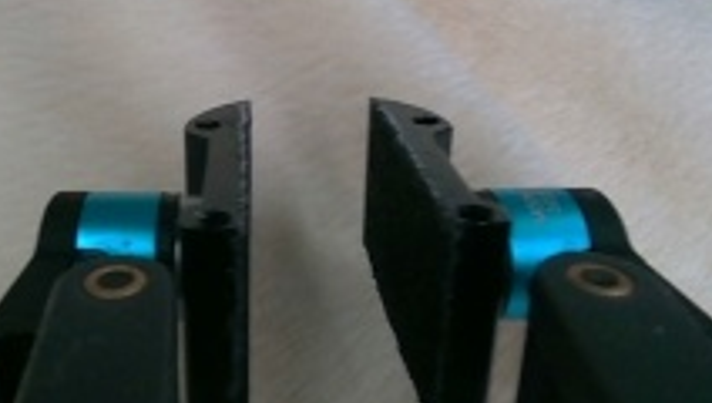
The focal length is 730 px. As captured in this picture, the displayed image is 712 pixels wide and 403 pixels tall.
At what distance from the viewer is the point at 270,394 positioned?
0.128 meters

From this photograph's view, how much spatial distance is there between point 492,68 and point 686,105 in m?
0.041

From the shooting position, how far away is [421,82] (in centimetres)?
15.7

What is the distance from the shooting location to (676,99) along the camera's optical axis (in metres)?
0.166

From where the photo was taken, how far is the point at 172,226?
0.262ft

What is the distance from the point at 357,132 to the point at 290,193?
0.020 m

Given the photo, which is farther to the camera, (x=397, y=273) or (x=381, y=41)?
(x=381, y=41)

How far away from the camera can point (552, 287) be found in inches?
2.86

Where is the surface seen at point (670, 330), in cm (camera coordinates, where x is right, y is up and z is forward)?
(2.6, -1.1, 6.8)

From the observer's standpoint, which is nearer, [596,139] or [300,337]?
[300,337]

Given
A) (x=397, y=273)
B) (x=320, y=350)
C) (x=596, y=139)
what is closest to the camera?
(x=397, y=273)

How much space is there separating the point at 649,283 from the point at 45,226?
0.062 m

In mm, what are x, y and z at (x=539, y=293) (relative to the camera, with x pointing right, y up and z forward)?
(17, -9, 74)

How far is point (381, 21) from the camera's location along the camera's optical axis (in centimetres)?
16.1

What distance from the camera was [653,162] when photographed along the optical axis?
0.523 feet

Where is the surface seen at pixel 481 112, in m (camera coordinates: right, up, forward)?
(0.025, 0.019, 0.157)

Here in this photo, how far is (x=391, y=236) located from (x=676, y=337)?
38mm

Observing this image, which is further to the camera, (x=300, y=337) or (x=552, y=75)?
(x=552, y=75)

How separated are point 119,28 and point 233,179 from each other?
8.3 centimetres

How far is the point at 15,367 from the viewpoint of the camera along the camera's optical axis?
0.068 metres

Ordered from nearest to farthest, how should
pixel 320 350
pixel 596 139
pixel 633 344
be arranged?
pixel 633 344
pixel 320 350
pixel 596 139

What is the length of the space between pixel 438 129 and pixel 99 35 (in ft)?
0.281

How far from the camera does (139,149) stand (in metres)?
0.140
